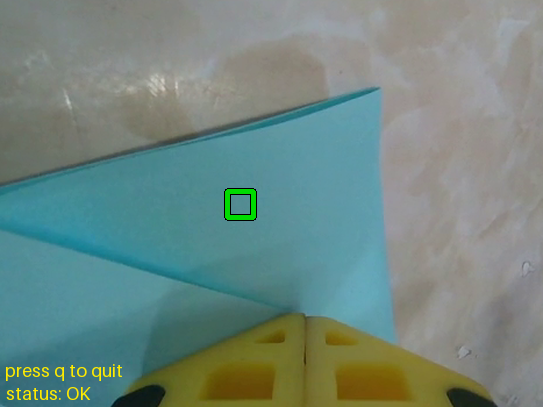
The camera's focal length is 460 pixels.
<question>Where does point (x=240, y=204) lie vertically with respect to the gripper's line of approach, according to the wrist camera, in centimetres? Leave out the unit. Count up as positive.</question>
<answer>3.3</answer>
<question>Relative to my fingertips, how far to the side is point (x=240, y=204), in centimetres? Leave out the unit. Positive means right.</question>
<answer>-1.1</answer>
